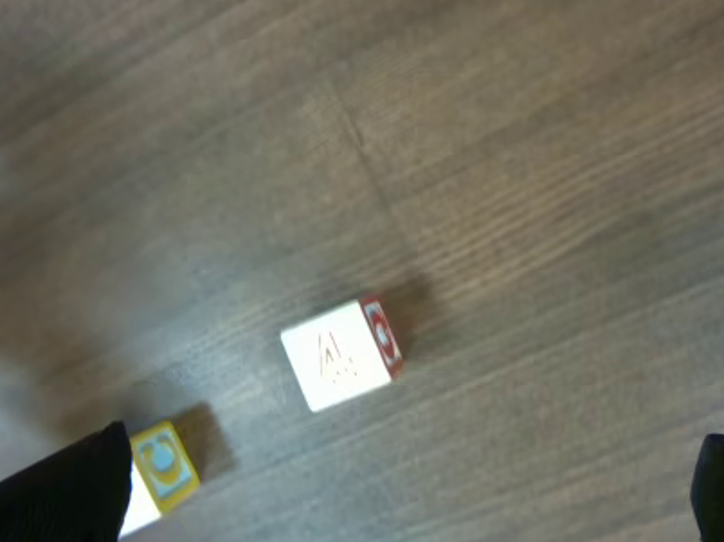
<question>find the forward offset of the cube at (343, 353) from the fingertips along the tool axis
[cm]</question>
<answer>9 cm</answer>
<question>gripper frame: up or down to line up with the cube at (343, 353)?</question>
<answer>down</answer>
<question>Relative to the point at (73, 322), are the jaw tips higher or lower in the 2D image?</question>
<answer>lower</answer>
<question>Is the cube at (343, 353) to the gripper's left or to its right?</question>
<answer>left</answer>
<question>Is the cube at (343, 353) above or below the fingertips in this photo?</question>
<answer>above</answer>
